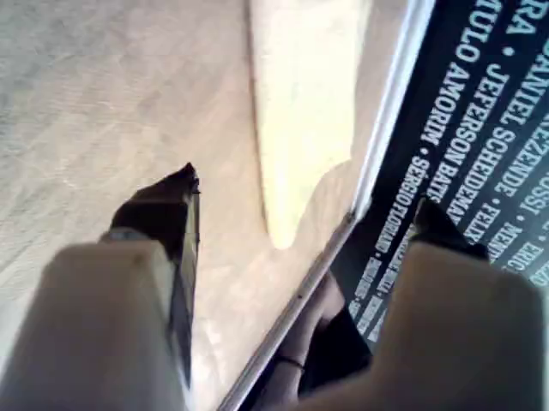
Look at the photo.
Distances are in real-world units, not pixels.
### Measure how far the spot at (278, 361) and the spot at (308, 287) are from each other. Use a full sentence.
The straight-line distance between the spot at (278, 361) and the spot at (308, 287) is 22cm.

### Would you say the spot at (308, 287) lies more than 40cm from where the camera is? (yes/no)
Yes

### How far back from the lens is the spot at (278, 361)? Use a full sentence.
The z-distance from the camera to the spot at (278, 361) is 89cm.

